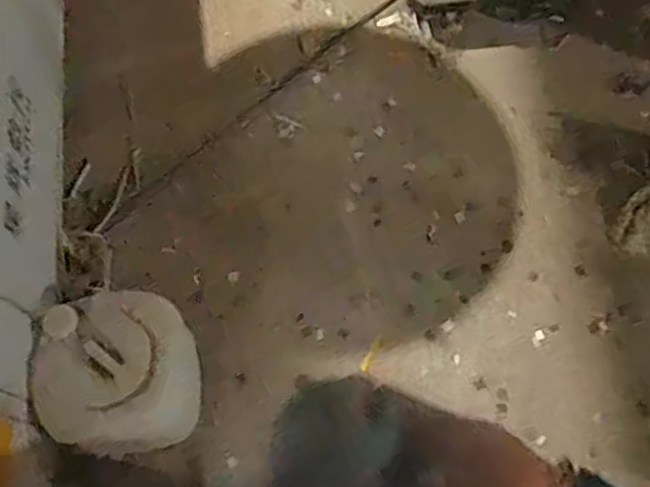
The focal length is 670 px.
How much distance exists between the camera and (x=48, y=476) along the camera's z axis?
1224mm

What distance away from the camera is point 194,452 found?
148.2 centimetres

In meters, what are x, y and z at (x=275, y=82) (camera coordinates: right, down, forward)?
(-0.140, -0.455, 1.874)

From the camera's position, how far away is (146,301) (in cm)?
131.5

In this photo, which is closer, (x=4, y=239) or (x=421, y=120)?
(x=4, y=239)

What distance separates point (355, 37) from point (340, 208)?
0.537m

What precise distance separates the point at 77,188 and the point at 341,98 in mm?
748

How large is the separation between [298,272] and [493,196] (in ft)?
1.804

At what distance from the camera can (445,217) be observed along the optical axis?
1718 millimetres

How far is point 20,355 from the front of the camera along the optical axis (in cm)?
117.4

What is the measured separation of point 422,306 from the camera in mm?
1603

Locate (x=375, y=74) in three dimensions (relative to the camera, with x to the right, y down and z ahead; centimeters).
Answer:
(14.0, -47.2, 186.3)

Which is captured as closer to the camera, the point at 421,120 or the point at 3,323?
the point at 3,323

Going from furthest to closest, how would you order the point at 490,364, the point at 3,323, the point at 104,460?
the point at 490,364
the point at 104,460
the point at 3,323

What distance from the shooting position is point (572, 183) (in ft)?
5.771

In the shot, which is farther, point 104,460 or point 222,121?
point 222,121

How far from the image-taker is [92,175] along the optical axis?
1668 mm

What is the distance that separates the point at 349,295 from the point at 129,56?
86.8 centimetres

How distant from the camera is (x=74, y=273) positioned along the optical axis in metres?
1.533

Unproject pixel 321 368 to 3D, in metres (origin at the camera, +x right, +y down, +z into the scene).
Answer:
(-0.007, 0.293, 1.566)

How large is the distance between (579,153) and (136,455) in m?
1.330

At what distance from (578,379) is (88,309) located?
1.126 meters

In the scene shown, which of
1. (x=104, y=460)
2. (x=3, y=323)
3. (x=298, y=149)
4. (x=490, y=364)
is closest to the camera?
(x=3, y=323)
